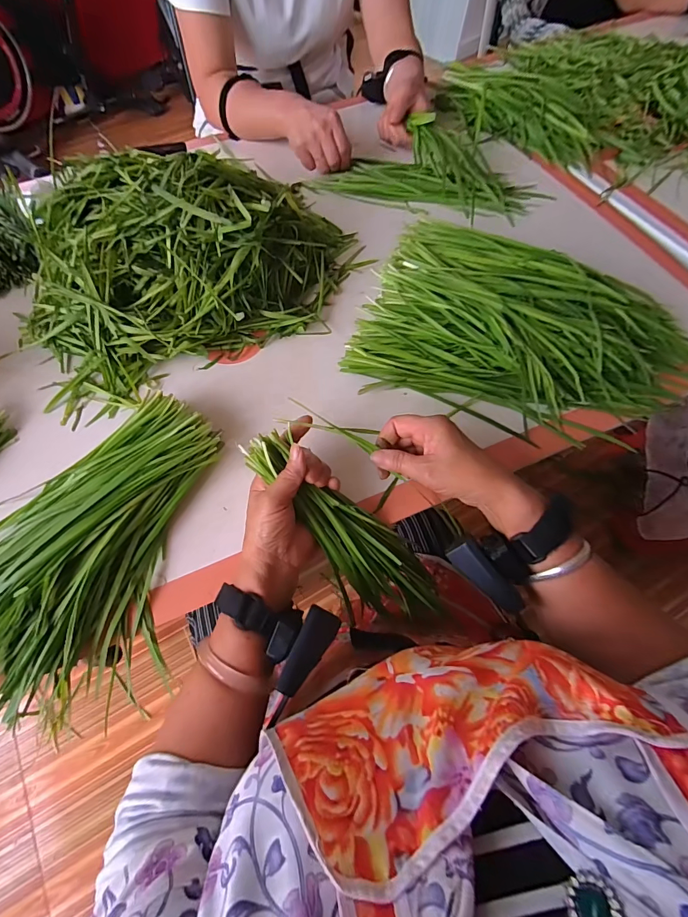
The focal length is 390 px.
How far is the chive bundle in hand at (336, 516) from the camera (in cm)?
38.8
